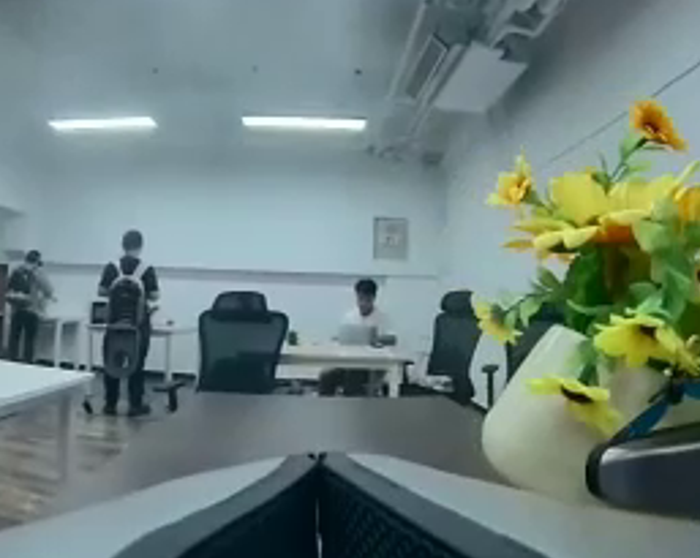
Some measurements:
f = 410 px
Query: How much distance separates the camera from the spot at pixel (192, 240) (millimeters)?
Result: Close to 5051mm.
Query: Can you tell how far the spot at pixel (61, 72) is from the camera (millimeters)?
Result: That's 3419mm.
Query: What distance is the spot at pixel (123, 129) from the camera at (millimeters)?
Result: About 4851mm.
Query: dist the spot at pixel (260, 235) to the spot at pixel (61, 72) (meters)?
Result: They're about 3.040m apart.
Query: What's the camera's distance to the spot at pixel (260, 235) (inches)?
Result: It's about 203.9in away.
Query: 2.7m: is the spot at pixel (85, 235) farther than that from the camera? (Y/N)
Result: Y
